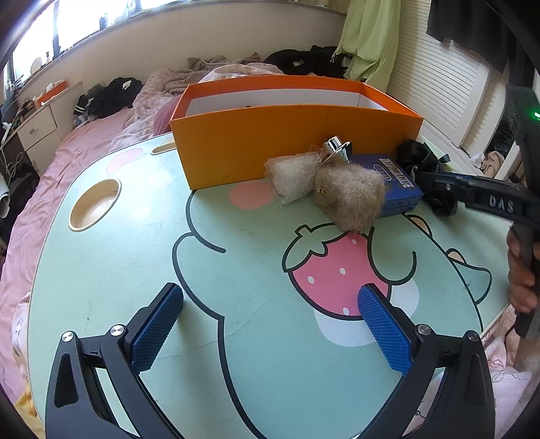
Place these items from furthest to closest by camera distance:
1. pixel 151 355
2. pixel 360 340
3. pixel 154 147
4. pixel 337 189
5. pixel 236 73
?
pixel 236 73
pixel 154 147
pixel 337 189
pixel 360 340
pixel 151 355

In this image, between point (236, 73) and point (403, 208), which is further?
point (236, 73)

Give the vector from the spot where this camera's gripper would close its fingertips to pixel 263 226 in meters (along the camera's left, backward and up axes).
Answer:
(0.004, -0.018, 0.035)

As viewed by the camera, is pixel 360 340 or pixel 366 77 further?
pixel 366 77

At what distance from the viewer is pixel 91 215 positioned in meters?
0.159

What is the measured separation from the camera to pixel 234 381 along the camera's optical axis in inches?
3.33

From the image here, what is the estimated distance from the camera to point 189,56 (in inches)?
34.56

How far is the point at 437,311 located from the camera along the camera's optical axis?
0.329 ft

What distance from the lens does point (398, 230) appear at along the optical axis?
146mm

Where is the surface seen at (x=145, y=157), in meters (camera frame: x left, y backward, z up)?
(0.155, -0.217, 0.087)

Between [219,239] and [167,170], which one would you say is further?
[167,170]

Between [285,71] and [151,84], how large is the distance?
775 millimetres

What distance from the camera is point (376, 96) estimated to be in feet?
0.694

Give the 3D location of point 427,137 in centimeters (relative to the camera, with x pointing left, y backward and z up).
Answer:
(-77.7, -72.8, 43.5)

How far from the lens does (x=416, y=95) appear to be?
68.4 cm

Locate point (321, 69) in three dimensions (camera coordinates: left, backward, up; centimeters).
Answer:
(-33.2, -100.2, 99.0)

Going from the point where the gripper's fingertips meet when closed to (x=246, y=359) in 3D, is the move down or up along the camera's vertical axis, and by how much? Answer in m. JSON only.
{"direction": "down", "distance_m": 0.035}

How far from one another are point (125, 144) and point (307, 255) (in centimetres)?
57.5

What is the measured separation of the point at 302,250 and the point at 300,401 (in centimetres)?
9.4

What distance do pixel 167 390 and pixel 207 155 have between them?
161 mm

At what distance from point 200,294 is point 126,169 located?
0.194m

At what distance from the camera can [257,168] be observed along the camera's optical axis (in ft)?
0.554

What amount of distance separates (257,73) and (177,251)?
0.692 m

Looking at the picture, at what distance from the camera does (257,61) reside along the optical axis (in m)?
0.972

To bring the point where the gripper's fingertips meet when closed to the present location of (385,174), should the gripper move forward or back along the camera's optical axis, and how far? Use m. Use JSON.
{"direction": "forward", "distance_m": 0.026}

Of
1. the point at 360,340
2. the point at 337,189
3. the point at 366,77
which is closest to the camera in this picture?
the point at 360,340

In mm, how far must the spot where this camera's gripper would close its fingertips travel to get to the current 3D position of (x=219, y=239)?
44
